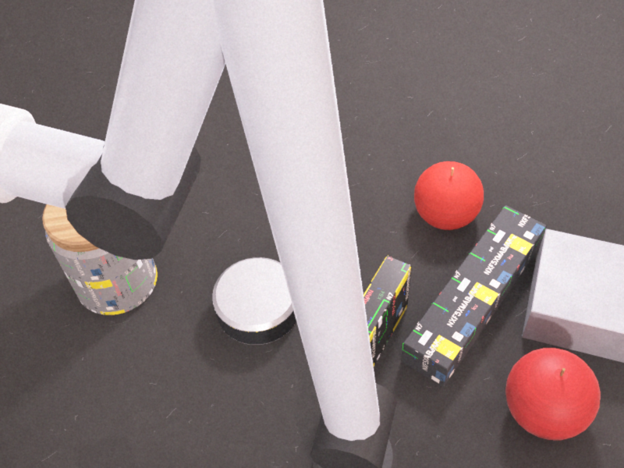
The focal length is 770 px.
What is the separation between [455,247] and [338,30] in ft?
1.250

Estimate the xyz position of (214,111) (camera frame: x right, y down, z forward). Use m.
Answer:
(-0.121, -0.151, 0.949)

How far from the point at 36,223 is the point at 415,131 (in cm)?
44.8

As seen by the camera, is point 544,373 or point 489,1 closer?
point 544,373

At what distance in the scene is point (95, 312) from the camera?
2.545 feet

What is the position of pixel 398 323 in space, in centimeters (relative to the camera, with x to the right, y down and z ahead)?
(8.5, 8.8, 75.9)

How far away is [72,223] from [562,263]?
0.487 meters

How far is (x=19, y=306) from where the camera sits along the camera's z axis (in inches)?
31.20

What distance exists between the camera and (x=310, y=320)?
1.439 ft

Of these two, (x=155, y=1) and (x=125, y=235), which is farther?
(x=125, y=235)

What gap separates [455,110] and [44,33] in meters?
0.569

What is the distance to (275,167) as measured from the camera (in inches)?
13.27

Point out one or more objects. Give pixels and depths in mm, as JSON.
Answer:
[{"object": "box", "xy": [472, 296], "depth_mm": 732}, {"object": "can", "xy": [253, 302], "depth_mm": 741}]

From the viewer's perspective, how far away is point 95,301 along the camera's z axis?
2.477 feet

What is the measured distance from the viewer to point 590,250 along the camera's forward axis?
741 mm

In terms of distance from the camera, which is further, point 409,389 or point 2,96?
point 2,96

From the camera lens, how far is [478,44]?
1001 mm

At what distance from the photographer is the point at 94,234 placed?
0.422 m
